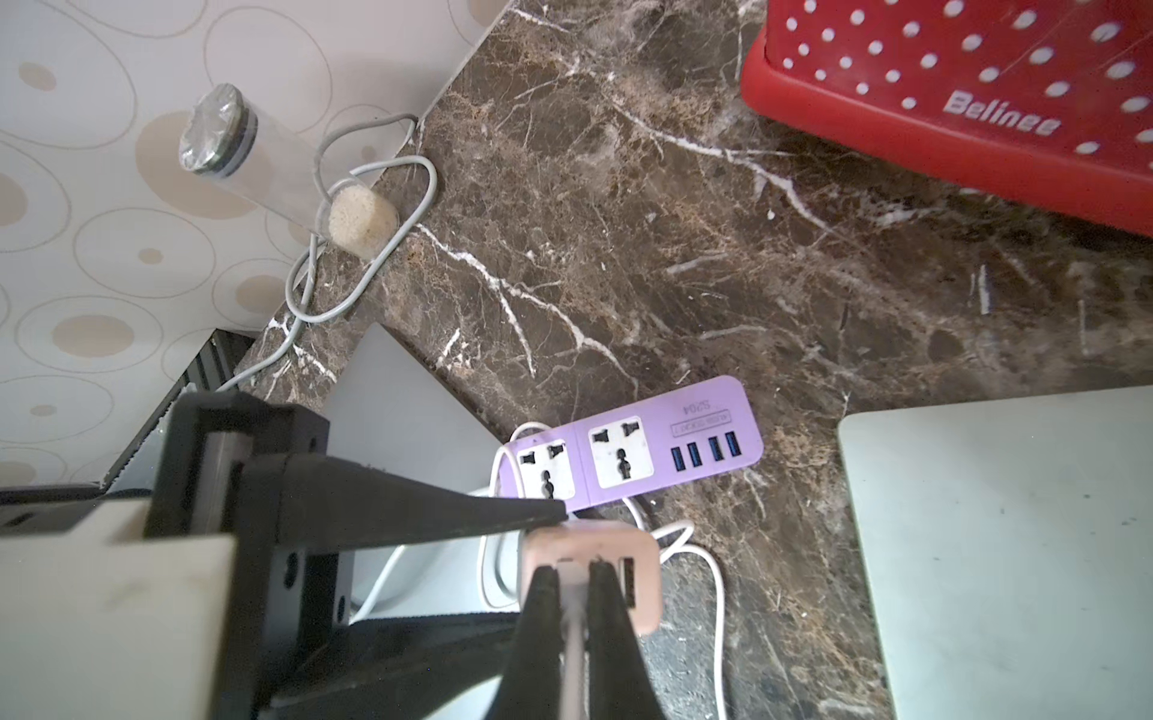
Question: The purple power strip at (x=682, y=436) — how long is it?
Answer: 0.14 metres.

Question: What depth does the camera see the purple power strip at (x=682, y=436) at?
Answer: 0.23 metres.

